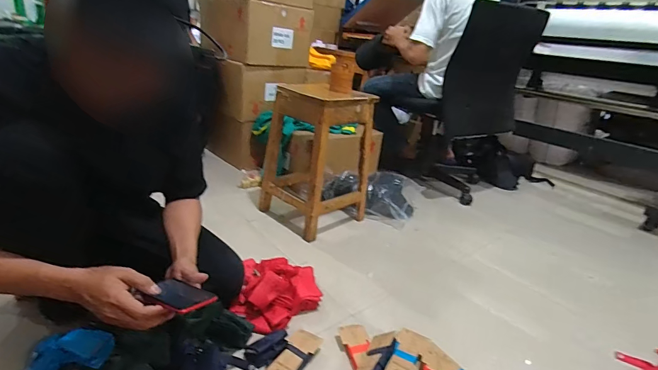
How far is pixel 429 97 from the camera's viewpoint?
5.727ft

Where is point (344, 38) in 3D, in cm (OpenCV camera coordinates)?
(10.3, -99.3, 243.3)

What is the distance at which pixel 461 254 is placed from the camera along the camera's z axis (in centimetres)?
145.4

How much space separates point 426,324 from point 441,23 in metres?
1.322

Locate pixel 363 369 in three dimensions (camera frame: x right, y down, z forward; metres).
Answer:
(0.071, 0.385, 0.736)

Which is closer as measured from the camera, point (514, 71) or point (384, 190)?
point (384, 190)

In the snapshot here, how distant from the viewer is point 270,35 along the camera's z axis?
6.059ft

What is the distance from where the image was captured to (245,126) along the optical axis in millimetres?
1870

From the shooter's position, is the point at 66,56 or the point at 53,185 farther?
the point at 53,185

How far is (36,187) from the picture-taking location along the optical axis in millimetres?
685

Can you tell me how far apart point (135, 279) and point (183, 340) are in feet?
0.843

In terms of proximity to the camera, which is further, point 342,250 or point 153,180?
point 342,250

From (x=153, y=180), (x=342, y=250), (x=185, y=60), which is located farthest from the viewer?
(x=342, y=250)

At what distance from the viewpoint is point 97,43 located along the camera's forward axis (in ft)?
2.101

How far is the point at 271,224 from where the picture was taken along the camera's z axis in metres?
1.355

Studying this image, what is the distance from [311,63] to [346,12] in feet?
2.156

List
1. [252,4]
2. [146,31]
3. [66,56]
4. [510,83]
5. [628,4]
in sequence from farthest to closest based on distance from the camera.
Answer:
[628,4] → [510,83] → [252,4] → [146,31] → [66,56]

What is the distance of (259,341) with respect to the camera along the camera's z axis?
0.828m

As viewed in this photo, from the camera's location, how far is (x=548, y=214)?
6.251 feet

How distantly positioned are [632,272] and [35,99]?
2.387m

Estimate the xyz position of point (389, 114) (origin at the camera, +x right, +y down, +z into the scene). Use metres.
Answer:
(0.370, -0.428, 2.187)

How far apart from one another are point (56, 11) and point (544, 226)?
2151 millimetres

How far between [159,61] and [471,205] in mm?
1599
